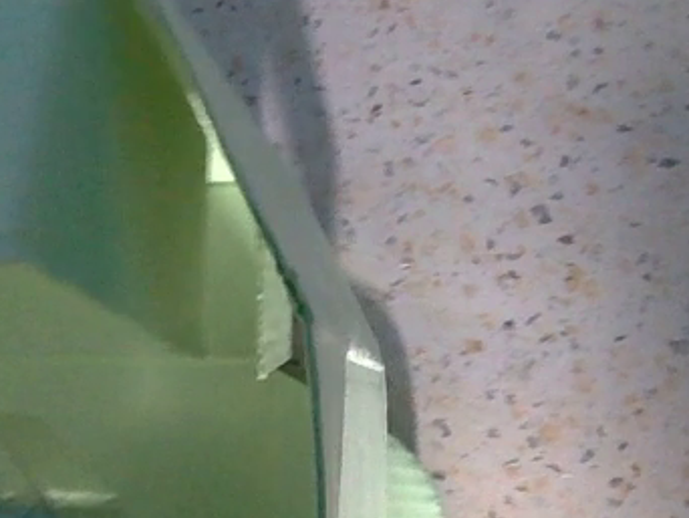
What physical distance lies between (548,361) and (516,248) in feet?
0.084

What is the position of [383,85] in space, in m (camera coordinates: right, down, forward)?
(0.009, -0.040, 0.186)

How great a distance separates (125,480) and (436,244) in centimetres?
9.1

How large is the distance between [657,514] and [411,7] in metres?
0.125

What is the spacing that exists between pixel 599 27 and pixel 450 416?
0.301ft

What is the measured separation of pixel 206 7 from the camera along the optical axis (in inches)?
7.77

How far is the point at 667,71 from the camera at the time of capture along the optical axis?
175 millimetres

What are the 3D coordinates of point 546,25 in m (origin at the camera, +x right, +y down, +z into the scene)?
(0.045, -0.052, 0.181)

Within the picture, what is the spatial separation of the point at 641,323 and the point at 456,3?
0.272 ft

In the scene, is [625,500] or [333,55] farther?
[333,55]

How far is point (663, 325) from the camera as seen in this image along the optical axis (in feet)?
0.554

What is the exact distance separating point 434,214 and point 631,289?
0.149 feet

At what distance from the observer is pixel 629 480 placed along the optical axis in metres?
0.166

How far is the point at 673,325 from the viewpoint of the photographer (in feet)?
0.552

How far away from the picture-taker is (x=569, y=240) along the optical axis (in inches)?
6.87

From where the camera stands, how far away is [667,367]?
16.8cm

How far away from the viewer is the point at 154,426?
0.181 meters

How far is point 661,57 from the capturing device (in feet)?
0.575

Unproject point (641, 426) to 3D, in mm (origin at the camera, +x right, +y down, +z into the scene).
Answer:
(63, 35, 167)
